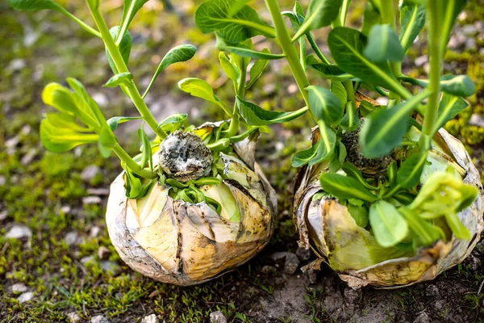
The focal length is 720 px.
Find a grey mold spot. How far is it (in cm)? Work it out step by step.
Pixel: (185, 157)
Edge pixels: (160, 144), (210, 169)
Span in the image = sqrt((210 - 160)^2 + (169 - 144)^2) = 56 px
True span: about 5.8 cm
Depth = focal length * true span / span in the image = 720 * 5.8 / 56 = 74.6 cm
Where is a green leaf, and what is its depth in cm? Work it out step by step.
Pixel: (448, 84)
Edge pixels: (399, 77), (475, 87)
Span in the image = sqrt((475 - 399)^2 + (87 - 77)^2) = 77 px
True span: about 6.7 cm
Depth = focal length * true span / span in the image = 720 * 6.7 / 77 = 62.6 cm
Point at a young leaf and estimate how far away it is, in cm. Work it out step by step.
Pixel: (356, 60)
Edge pixels: (330, 32), (399, 92)
Span in the image = sqrt((399 - 330)^2 + (92 - 32)^2) = 91 px
True span: about 8.2 cm
Depth = focal length * true span / span in the image = 720 * 8.2 / 91 = 64.9 cm
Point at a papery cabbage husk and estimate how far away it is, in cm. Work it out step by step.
Pixel: (363, 247)
Edge pixels: (298, 244), (482, 210)
Span in the image = sqrt((482 - 298)^2 + (244 - 210)^2) = 187 px
True span: about 18.0 cm
Depth = focal length * true span / span in the image = 720 * 18.0 / 187 = 69.3 cm
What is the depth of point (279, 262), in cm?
83.8
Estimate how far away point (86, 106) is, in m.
0.671
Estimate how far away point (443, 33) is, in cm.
60.3
